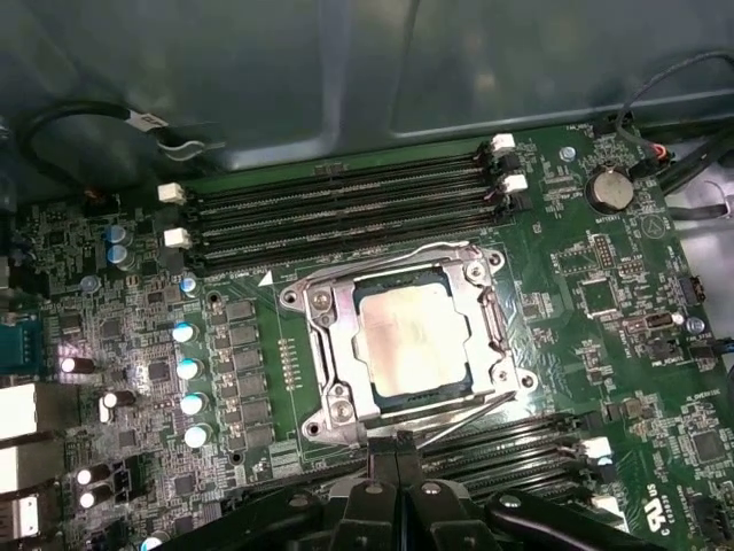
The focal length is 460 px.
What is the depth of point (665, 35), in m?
0.179
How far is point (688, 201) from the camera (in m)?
0.246
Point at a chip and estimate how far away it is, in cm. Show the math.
Location: (707, 442)
Opposite edges: (705, 433), (713, 459)
Span in the image = √((713 - 705)² + (459 - 433)²) = 27 px
Physical span ≈ 1.1 cm
Distance from the camera = focal length × physical span / span in the image = 460 × 1.1 / 27 = 18.7 cm
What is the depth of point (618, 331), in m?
0.207
